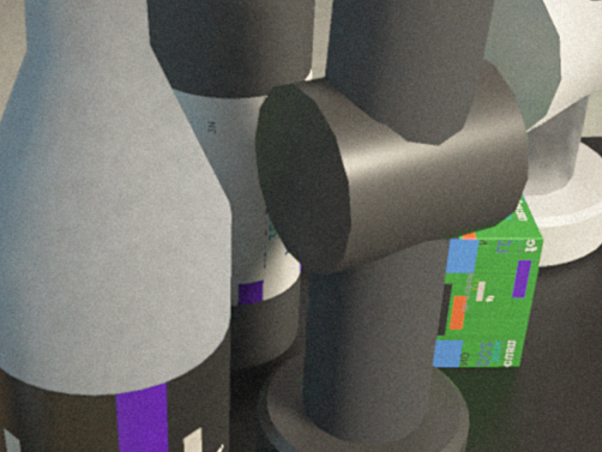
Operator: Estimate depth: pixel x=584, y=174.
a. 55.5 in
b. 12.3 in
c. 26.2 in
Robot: c
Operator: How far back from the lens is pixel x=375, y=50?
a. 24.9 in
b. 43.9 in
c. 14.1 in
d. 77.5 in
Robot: c
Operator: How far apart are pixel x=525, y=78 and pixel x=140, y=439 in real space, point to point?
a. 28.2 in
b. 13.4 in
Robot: b
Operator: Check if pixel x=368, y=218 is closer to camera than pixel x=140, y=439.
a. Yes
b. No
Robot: b
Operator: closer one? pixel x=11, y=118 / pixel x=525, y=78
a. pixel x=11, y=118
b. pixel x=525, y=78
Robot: a
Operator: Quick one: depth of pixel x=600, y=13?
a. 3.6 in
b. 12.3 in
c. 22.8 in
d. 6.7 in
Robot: c
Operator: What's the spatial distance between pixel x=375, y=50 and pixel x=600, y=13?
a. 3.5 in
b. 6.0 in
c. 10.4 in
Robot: c
